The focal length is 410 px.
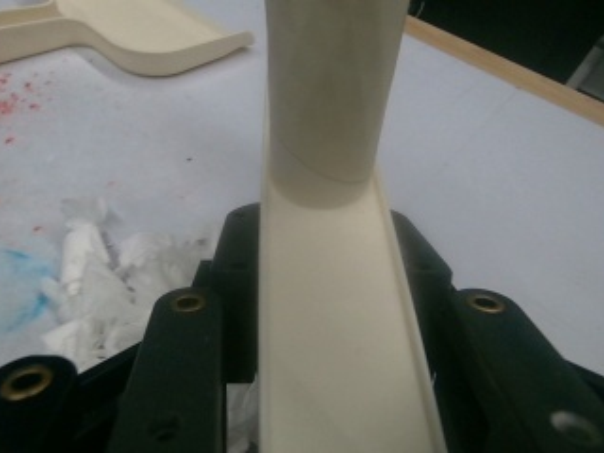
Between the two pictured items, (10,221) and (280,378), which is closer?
(280,378)

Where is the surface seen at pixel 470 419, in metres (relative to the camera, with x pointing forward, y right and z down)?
(0.064, 0.026, 0.030)

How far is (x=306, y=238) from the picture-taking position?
86 millimetres

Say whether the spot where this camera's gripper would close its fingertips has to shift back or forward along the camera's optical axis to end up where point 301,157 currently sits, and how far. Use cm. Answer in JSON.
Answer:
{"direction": "back", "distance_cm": 2.6}

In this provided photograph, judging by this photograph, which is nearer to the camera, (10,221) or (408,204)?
(10,221)

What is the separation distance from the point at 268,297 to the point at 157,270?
115 millimetres

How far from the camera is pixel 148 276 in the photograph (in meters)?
0.174

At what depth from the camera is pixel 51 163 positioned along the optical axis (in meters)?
0.209

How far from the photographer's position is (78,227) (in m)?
0.185

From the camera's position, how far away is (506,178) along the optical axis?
270 millimetres

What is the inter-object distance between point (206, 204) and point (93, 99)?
11.3cm

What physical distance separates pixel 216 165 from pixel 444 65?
241 mm

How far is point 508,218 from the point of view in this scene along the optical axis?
245 mm

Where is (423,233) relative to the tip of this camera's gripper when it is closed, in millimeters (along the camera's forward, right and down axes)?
(112, 62, -3)

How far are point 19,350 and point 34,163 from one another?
0.346 ft

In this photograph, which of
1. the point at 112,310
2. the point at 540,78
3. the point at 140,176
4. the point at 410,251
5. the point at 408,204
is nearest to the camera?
the point at 410,251

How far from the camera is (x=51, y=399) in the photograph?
5.4 cm

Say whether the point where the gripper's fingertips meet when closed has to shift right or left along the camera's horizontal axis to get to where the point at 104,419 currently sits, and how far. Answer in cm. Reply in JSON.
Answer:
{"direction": "left", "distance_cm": 3.3}

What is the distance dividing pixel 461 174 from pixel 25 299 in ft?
0.802

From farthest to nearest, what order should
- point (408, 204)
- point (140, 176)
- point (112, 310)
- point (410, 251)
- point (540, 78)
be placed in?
point (540, 78), point (408, 204), point (140, 176), point (112, 310), point (410, 251)

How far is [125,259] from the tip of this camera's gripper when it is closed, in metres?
0.104

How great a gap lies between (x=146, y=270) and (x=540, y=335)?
15.2 centimetres

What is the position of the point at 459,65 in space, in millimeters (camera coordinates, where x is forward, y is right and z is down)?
(367, 138, -142)

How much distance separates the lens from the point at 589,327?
20.4 cm

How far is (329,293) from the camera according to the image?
0.257ft

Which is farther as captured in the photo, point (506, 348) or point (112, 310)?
point (112, 310)

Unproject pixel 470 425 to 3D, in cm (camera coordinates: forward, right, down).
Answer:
(6.4, 2.6, 3.0)
